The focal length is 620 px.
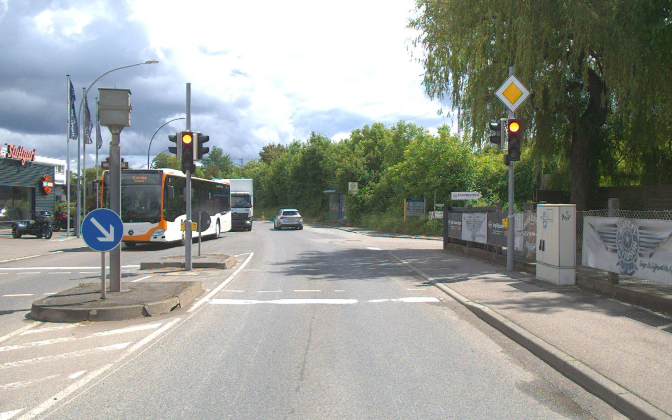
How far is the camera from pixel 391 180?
4684 centimetres

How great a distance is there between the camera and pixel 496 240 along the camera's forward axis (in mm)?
15836

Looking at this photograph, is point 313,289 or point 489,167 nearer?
point 313,289

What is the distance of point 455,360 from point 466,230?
43.5ft

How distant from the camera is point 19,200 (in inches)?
1771

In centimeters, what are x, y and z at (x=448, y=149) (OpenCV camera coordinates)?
(727, -372, 3978)

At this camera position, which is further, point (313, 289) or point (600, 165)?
point (600, 165)

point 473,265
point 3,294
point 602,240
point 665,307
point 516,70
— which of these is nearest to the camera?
point 665,307

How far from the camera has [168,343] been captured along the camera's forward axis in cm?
701

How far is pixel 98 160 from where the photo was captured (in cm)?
3979

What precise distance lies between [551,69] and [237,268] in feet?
31.9

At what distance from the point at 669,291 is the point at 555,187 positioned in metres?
17.3

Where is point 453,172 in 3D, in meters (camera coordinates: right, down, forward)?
(8.18, -2.50, 43.06)

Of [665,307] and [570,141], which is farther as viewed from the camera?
[570,141]

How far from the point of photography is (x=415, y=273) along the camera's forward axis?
46.9 feet

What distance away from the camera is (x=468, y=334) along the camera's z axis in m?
7.56

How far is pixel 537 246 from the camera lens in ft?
41.7

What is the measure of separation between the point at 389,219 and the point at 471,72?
2572 cm

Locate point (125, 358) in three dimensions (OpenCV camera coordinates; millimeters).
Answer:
(-2131, 1435, 6347)

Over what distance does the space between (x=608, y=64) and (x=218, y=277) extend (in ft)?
39.0

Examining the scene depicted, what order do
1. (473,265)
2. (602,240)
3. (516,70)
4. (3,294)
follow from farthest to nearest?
(516,70), (473,265), (3,294), (602,240)

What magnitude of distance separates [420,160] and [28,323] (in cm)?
3570

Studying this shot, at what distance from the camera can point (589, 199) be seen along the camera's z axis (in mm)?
24217
